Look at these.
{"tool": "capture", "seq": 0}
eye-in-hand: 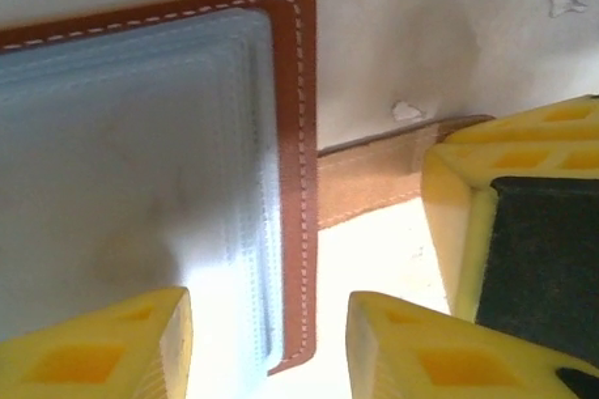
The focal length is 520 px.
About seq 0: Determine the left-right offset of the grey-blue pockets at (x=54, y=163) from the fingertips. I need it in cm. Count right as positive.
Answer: -3.2
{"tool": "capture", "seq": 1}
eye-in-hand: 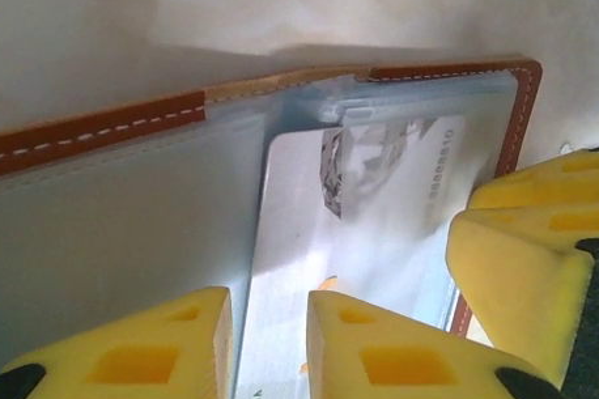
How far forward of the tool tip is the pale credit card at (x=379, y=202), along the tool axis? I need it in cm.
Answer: 2.8
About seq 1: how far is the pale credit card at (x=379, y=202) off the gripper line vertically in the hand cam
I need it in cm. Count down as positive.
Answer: -0.5
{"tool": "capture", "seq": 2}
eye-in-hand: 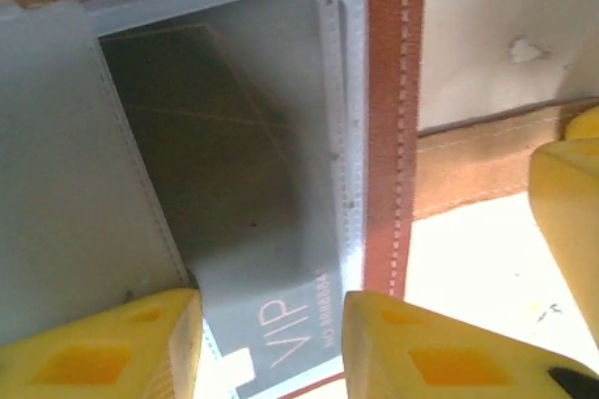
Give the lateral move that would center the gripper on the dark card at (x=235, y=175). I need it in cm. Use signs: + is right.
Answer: -0.6
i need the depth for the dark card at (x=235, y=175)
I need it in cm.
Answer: 8.6
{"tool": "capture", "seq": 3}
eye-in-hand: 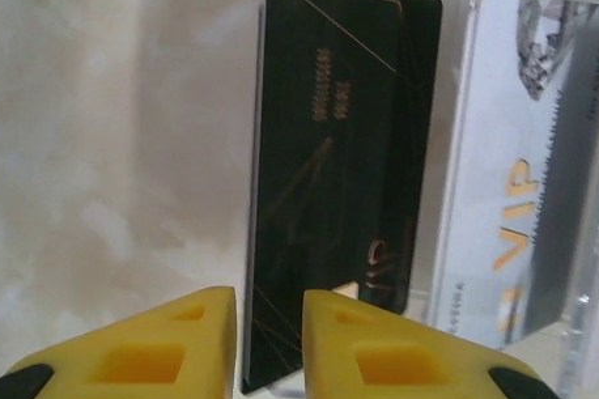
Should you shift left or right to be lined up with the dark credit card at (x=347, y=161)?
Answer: right
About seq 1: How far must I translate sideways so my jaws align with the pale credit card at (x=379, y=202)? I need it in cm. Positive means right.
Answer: 2.5
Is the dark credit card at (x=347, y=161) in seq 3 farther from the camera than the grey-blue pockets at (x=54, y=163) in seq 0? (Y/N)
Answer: Y
